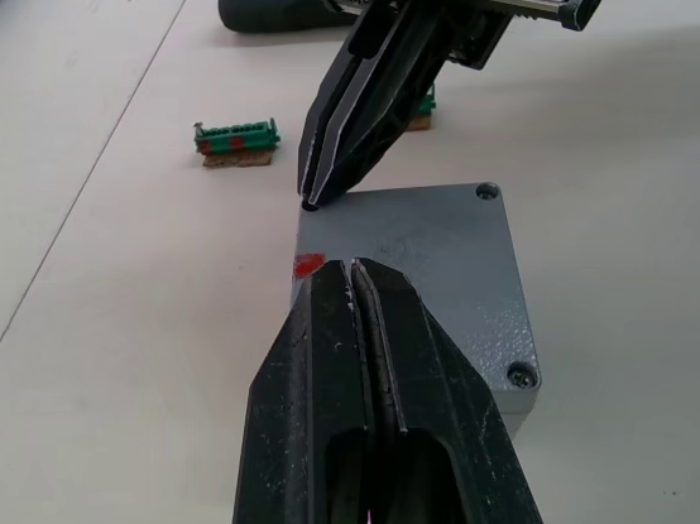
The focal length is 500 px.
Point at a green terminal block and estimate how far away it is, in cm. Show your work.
Position in the image: (258, 136)
Edges: (195, 139), (278, 135)
Span in the image = √((278 − 195)² + (139 − 135)²) = 83 px
Real span ≈ 4.5 cm
Distance from the camera = focal length × real span ÷ span in the image = 500 × 4.5 ÷ 83 = 27.1 cm
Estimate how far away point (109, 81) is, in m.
0.347
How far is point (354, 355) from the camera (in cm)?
6.5
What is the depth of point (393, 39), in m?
0.146
